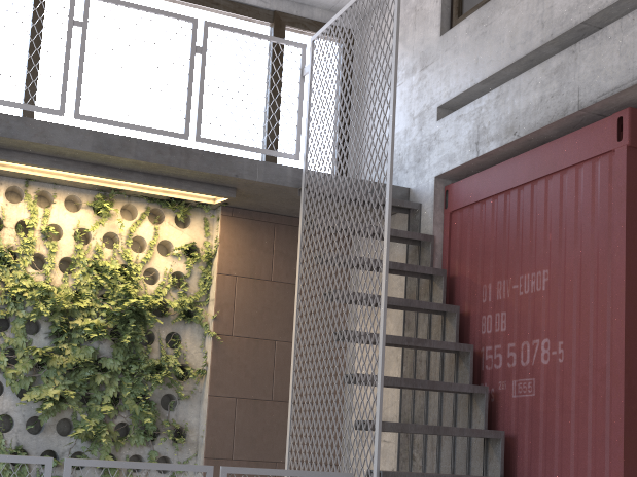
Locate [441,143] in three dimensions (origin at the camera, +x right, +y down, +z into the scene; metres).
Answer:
(0.93, -0.71, 7.03)

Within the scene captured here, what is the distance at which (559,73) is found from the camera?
586 cm

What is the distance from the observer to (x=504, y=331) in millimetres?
6139

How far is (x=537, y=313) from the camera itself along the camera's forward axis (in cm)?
585

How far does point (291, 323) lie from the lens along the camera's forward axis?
24.9 ft

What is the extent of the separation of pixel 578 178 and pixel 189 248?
337 centimetres

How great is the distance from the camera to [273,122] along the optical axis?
26.5 feet

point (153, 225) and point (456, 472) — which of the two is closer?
point (456, 472)

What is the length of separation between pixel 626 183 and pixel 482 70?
1741 mm

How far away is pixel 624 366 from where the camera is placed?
16.6ft

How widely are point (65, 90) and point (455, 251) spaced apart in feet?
9.99

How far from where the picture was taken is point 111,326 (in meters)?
7.00

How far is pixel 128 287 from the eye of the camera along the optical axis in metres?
7.12

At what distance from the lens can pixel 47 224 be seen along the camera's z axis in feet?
23.2

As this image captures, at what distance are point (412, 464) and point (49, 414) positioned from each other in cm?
278

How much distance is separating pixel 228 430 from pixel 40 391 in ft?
5.02

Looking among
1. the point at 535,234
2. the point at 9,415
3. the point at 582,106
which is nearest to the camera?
the point at 582,106

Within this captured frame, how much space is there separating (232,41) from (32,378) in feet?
11.2

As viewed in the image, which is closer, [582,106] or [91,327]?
[582,106]

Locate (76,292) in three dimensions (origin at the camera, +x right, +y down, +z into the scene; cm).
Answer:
(-195, 43, 717)

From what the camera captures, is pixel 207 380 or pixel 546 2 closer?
pixel 546 2

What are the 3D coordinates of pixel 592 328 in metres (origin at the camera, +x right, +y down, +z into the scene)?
(1.60, 0.54, 5.38)

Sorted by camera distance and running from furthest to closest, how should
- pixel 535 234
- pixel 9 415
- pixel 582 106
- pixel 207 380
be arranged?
pixel 207 380 > pixel 9 415 > pixel 535 234 > pixel 582 106
